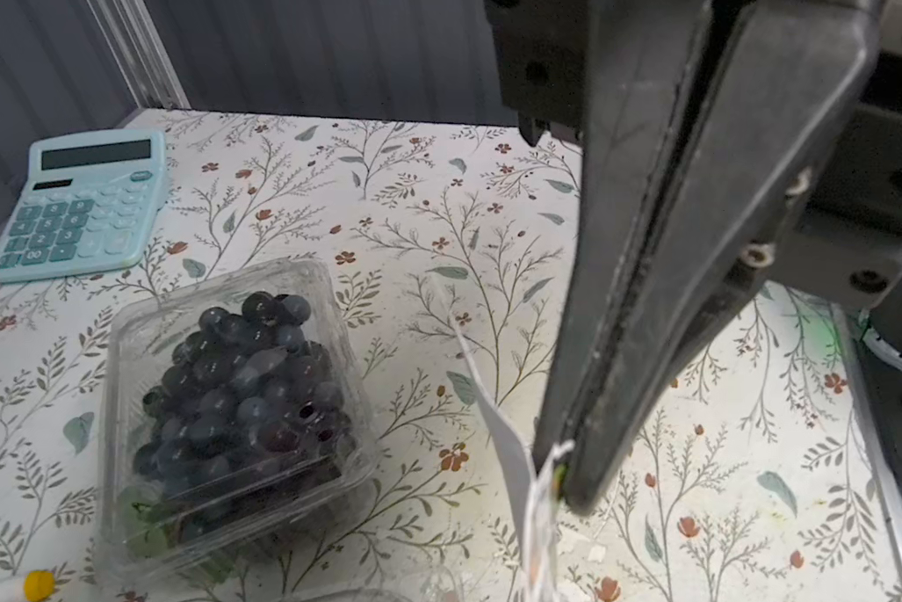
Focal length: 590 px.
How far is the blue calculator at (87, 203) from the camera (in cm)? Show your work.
Real span ≈ 12.4 cm
Opposite edges: (15, 209), (164, 198)
Apparent span = √((164 − 15)² + (209 − 198)²) = 149 px
Distance from the camera = focal length × real span / apparent span = 590 × 12.4 / 149 = 49.1 cm
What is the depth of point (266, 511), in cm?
28.2
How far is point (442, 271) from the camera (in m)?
0.479
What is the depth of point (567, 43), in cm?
12.1
